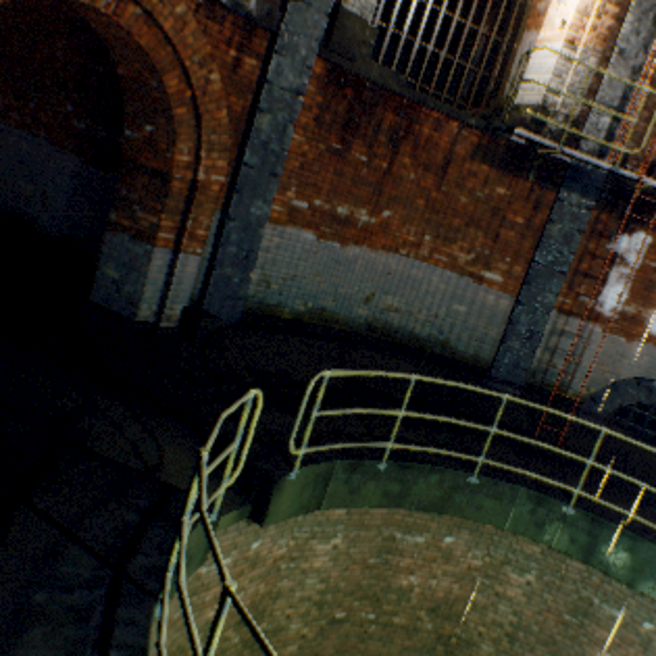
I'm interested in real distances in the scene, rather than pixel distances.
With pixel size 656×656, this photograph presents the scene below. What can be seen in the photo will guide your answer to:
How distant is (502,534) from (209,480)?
4.55 m

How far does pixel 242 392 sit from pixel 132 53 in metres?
4.45

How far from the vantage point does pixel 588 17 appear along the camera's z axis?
10828mm

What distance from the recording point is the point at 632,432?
1158cm

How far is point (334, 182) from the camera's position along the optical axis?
10.7 meters

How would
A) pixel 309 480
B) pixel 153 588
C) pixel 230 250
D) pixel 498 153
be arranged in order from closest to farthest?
pixel 153 588 → pixel 309 480 → pixel 230 250 → pixel 498 153

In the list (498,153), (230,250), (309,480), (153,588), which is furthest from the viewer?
(498,153)

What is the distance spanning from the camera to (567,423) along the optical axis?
10.9 m

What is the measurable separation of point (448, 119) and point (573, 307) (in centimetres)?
404

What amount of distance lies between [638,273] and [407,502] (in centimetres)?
614

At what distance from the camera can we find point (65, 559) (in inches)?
203

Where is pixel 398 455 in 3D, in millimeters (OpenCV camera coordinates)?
(998, 1715, 8865)

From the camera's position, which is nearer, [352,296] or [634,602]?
[634,602]

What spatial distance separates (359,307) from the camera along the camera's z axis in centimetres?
1165

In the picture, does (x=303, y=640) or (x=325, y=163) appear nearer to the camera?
(x=303, y=640)

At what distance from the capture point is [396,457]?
8776mm

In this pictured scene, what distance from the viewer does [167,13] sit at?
26.7ft

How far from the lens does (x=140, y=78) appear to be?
348 inches

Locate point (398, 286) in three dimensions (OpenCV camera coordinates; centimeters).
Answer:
(131, -72, 1171)

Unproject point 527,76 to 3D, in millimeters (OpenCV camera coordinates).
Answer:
(3646, -4524, 11716)

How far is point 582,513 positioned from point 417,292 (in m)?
4.77

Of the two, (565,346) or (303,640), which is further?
(565,346)

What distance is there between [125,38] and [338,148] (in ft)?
11.3
